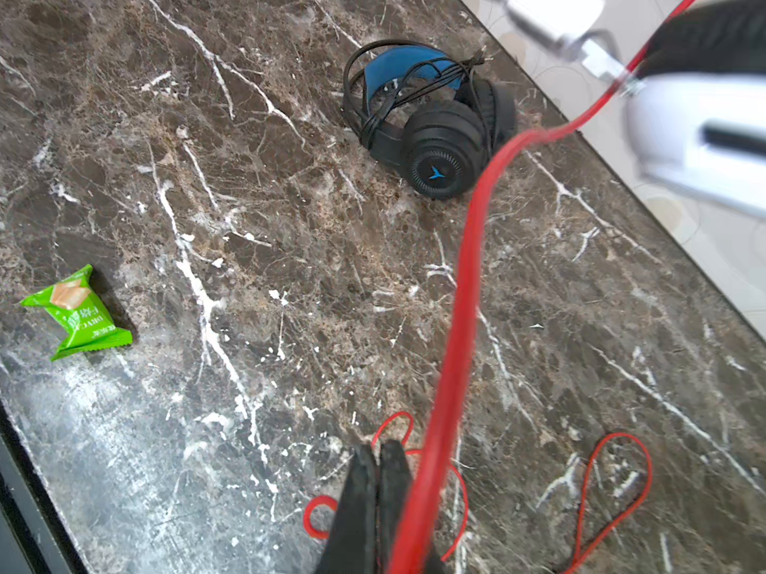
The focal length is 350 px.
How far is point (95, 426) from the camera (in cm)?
29.1
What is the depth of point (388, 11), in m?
0.528
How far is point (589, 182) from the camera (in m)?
0.504
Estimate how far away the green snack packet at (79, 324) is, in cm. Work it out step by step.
Real span: about 6.1 cm
Opposite edges: (57, 283), (93, 350)
Apparent span = sqrt((93 - 57)^2 + (350 - 283)^2) = 76 px
Depth = focal length * real span / apparent span = 350 * 6.1 / 76 = 28.1 cm
